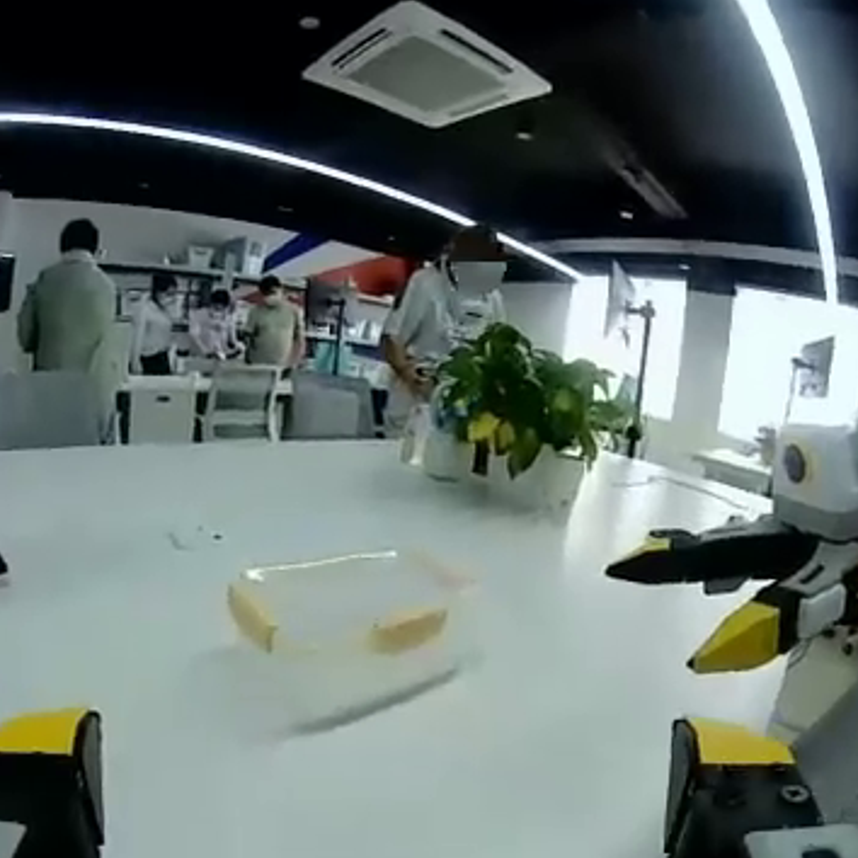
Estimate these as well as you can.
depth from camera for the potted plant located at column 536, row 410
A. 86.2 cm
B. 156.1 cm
A
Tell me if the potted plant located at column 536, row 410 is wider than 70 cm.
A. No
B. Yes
A
